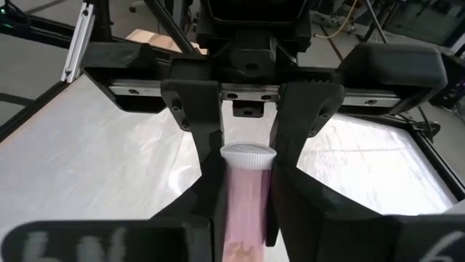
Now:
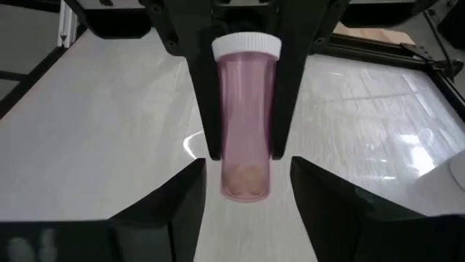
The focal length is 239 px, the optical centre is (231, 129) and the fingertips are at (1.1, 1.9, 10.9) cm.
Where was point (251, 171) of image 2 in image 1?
[248, 250]
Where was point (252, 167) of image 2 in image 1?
[249, 246]
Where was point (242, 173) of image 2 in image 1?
[241, 250]
